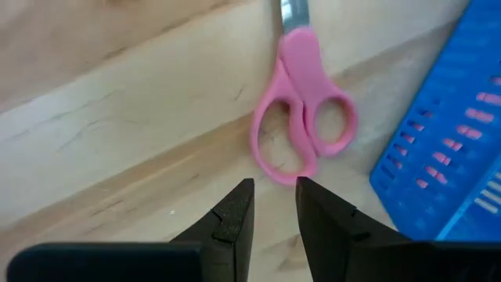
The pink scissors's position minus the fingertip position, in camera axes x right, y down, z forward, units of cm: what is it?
(1.3, -4.5, 0.9)
